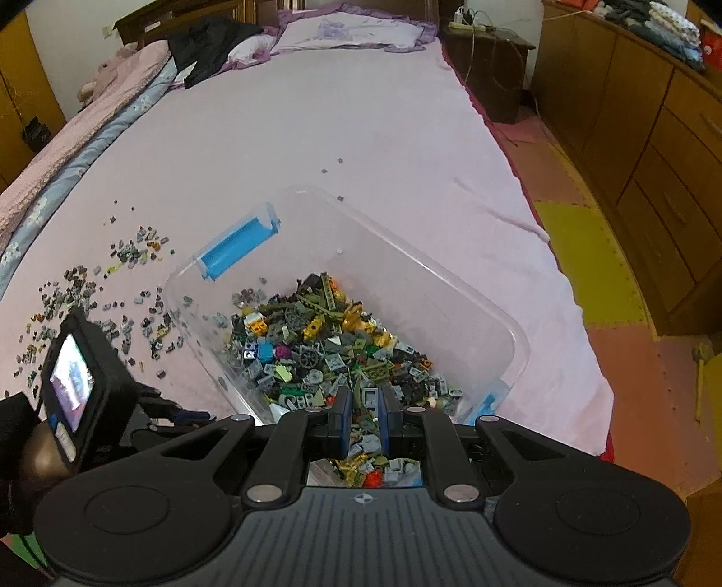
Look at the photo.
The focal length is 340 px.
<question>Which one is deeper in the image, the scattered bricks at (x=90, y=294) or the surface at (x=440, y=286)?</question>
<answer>Looks like the scattered bricks at (x=90, y=294).</answer>
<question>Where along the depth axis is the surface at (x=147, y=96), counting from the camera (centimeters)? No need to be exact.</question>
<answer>Looks like 101 cm.</answer>
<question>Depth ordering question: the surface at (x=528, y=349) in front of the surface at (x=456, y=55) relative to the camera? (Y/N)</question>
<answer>Y</answer>
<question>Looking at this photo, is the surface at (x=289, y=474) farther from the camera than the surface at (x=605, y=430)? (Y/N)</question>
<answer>N</answer>
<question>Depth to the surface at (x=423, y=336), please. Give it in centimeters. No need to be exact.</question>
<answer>It's 37 cm away.</answer>
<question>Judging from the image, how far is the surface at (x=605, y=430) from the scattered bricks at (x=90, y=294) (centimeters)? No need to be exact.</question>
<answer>approx 81 cm</answer>
